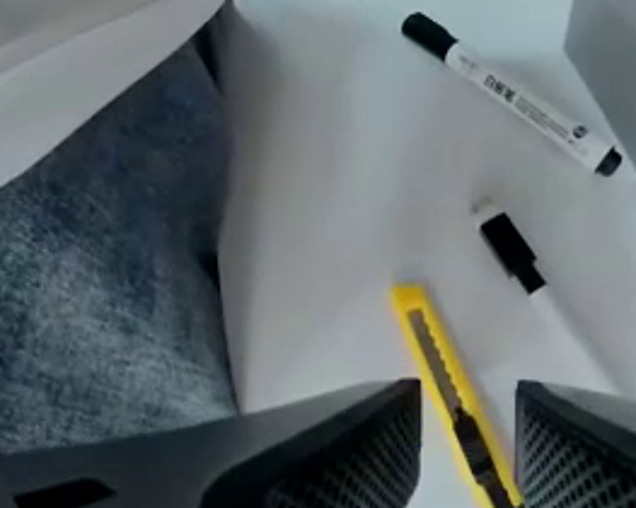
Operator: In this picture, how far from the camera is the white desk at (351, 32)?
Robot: Roughly 18.1 cm
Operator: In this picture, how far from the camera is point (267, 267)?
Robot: Roughly 15.5 cm
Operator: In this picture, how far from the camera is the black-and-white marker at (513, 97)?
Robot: Roughly 13.1 cm
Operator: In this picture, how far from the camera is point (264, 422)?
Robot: Roughly 8.5 cm
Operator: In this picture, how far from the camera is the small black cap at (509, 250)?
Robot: Roughly 12.0 cm
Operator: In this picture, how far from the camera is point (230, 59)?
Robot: Roughly 21.0 cm
